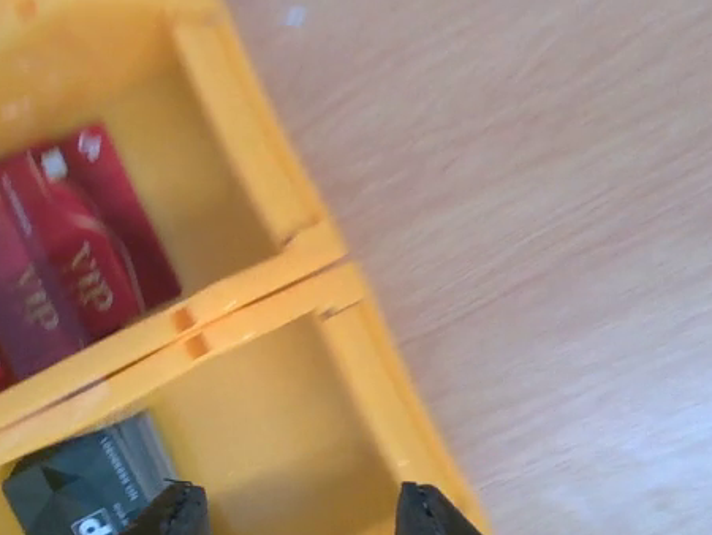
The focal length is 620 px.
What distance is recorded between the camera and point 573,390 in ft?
0.882

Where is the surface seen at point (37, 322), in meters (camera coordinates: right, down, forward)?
(-0.139, 0.024, 0.257)

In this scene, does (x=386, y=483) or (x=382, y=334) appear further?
(x=386, y=483)

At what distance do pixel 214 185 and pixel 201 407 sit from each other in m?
0.097

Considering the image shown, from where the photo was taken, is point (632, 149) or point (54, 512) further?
point (632, 149)

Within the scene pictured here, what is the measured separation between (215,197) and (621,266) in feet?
0.569

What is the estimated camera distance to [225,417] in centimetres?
26.6

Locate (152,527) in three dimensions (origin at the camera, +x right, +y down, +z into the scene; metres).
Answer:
(-0.025, 0.032, 0.072)

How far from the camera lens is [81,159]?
0.262m

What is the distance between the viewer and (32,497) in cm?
23.3

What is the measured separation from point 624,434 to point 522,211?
10.4 cm

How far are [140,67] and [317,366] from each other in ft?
0.475

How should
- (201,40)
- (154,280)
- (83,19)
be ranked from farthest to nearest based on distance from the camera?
(154,280)
(201,40)
(83,19)

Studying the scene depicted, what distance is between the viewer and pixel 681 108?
27.0 cm

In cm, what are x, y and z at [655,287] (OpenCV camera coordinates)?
(12.4, 0.9, 26.9)

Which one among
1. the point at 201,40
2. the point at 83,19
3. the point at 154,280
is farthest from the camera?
the point at 154,280

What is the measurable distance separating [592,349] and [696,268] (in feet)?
0.176

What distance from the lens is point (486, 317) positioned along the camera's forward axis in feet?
0.882

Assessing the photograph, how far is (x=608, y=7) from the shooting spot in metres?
0.271

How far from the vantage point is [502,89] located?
270mm

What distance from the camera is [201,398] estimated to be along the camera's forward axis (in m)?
0.266

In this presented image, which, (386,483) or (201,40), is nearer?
(201,40)

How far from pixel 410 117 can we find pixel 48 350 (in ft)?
0.607
